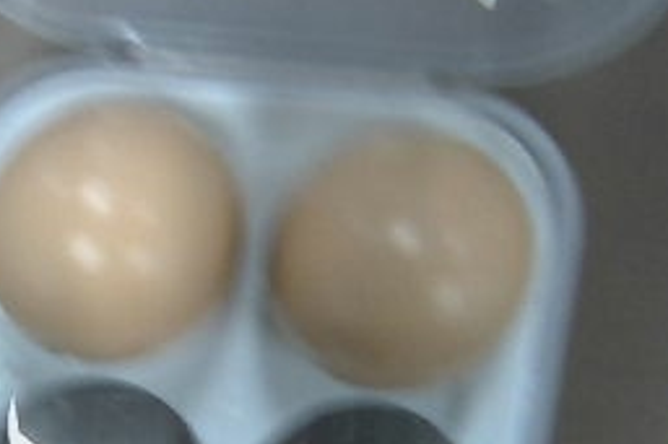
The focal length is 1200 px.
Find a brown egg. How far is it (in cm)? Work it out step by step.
Pixel: (110, 232)
Endpoints: (6, 307), (218, 156)
Size in the image = √((218 - 6)² + (307 - 156)²) = 260 px
Real size ≈ 4.0 cm
Depth = focal length × real size / size in the image = 1200 × 4.0 / 260 = 18.5 cm
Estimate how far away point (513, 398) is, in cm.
22.5
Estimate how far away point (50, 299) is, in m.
0.177
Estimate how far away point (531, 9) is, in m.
0.224
